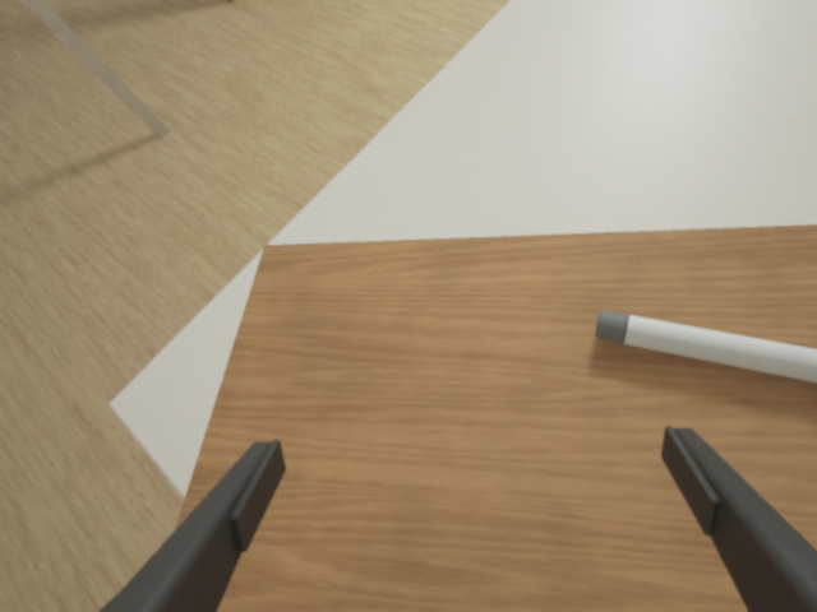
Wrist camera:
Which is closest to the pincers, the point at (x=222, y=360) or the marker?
marker
